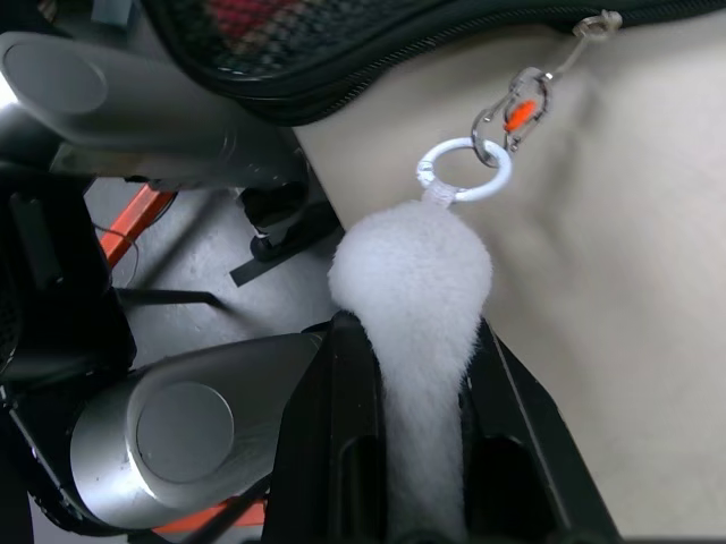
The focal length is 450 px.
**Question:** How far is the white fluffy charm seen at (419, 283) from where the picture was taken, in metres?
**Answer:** about 0.075 m

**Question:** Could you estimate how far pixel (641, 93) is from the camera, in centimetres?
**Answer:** about 13.4 cm

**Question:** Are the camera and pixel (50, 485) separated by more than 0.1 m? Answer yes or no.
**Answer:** yes

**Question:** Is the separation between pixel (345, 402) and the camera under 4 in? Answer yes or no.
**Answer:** yes

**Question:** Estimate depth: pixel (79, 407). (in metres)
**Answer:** about 0.274 m

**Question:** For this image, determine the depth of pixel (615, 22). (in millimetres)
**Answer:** about 131 mm

